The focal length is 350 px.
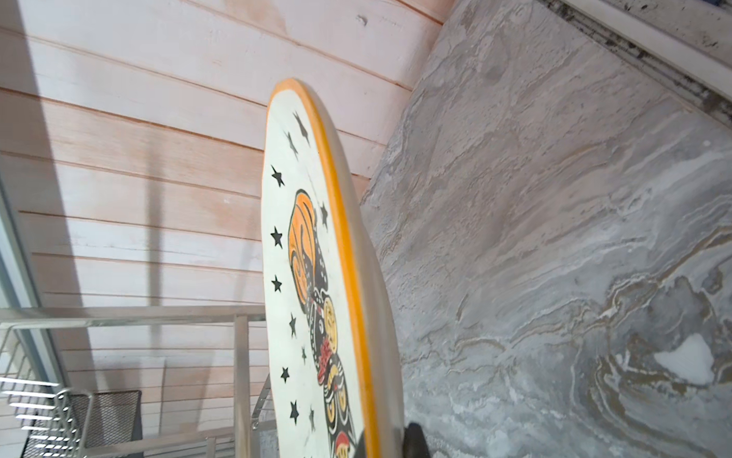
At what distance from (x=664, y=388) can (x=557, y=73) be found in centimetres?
17.9

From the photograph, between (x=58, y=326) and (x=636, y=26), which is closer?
(x=636, y=26)

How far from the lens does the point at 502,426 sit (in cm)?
22.8

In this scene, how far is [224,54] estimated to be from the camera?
0.35m

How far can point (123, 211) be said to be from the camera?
0.44m

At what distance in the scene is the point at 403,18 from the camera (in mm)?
353

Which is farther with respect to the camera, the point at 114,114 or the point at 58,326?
the point at 114,114

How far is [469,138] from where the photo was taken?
0.29 metres

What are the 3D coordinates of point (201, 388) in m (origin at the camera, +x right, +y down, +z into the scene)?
(-0.351, 0.321, 0.761)

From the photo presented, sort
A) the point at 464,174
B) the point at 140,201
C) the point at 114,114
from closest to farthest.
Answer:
the point at 464,174, the point at 114,114, the point at 140,201

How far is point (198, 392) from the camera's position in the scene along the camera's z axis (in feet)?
2.52

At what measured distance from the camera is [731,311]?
0.432 ft

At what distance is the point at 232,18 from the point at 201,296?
1.274 feet

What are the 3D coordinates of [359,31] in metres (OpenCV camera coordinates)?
(-0.004, -0.180, 0.355)

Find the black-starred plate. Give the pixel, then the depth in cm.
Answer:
(312, 291), 15.8 cm

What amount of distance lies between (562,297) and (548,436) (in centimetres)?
8.0

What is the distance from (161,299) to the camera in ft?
1.82

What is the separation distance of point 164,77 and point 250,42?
0.291 ft
